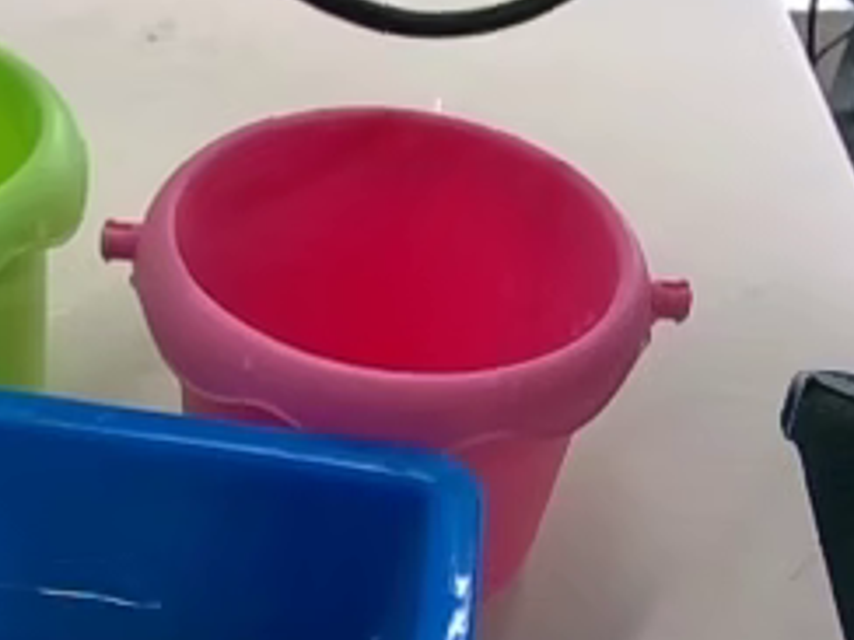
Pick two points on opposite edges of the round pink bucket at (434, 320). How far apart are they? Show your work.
Real size ≈ 11.3 cm
Edges: (179, 168), (593, 416)
Size in the image = √((593 - 179)² + (416 - 168)²) = 483 px
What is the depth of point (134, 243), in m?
0.324
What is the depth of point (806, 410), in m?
0.100
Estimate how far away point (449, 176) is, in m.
0.362
